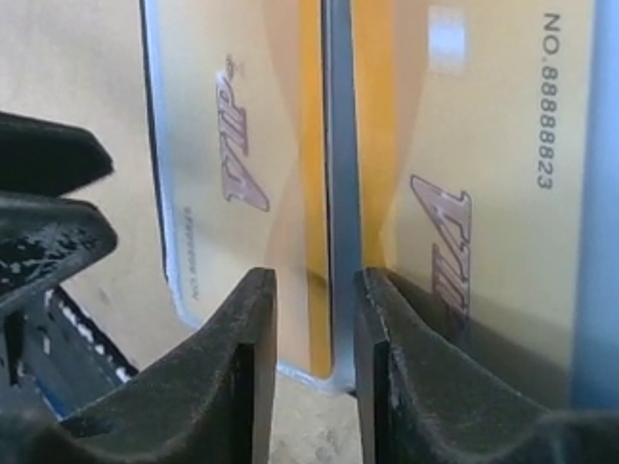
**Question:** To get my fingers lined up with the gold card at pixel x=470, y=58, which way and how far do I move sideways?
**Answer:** Close to 2.4 centimetres to the right.

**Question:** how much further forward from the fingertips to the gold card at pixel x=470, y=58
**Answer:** It's 0.7 centimetres.

